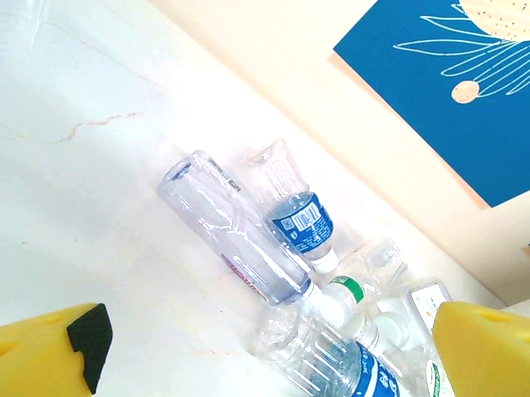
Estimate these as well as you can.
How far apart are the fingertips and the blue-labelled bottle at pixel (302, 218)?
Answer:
approx. 24.7 cm
